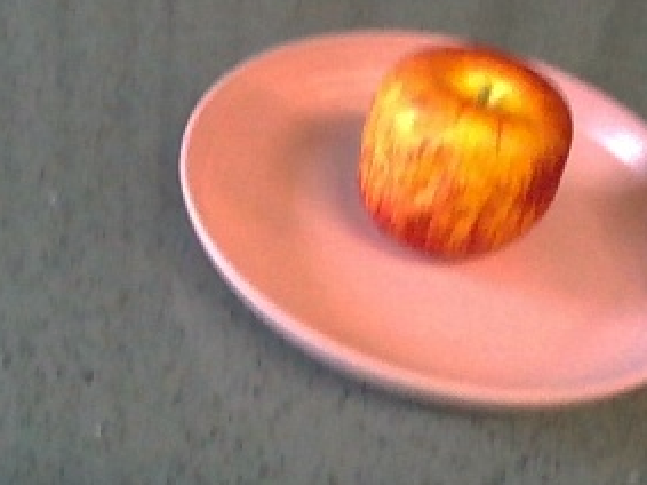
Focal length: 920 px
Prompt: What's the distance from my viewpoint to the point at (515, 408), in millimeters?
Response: Around 289 millimeters

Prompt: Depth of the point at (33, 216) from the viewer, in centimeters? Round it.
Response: Around 32 centimeters

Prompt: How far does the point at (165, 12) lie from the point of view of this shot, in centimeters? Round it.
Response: Around 44 centimeters

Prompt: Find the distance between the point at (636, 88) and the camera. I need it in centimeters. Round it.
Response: Around 45 centimeters

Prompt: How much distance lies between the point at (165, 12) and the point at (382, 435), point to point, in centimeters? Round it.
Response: Around 26 centimeters

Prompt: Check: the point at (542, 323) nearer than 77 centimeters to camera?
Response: Yes

